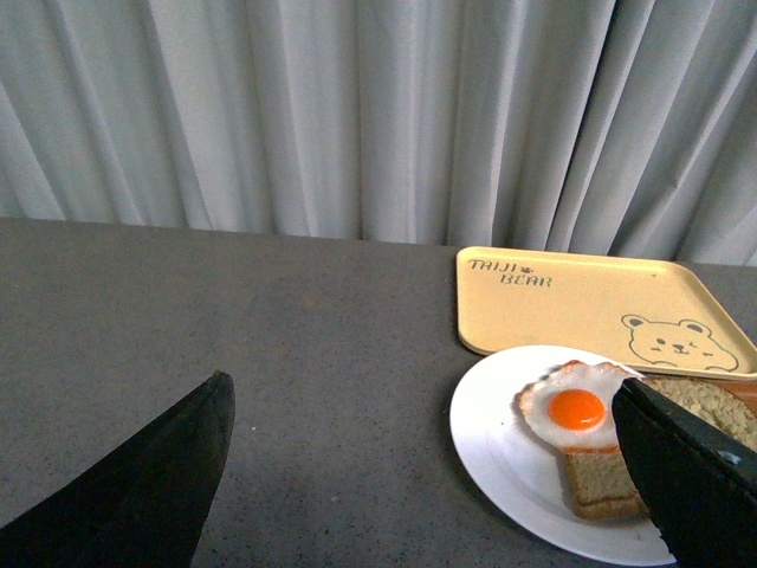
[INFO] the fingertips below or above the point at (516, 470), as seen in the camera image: Above.
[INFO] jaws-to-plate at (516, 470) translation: Right: 0.098m, down: 0.232m, forward: 0.167m.
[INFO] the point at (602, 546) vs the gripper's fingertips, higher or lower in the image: Lower.
